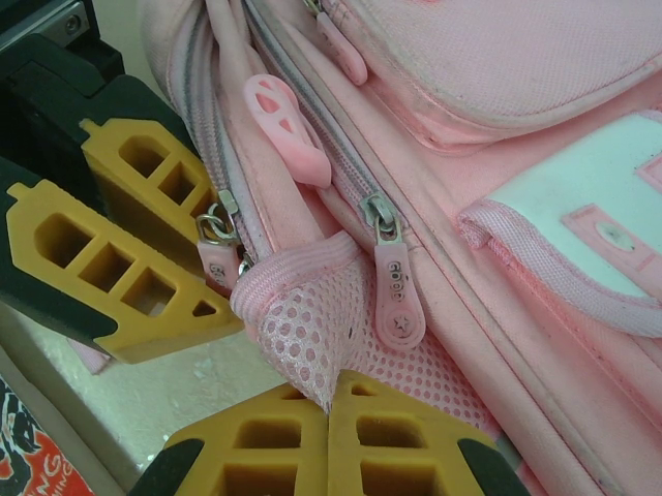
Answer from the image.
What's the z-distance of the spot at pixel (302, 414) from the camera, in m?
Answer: 0.072 m.
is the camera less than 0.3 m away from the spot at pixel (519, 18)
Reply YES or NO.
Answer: YES.
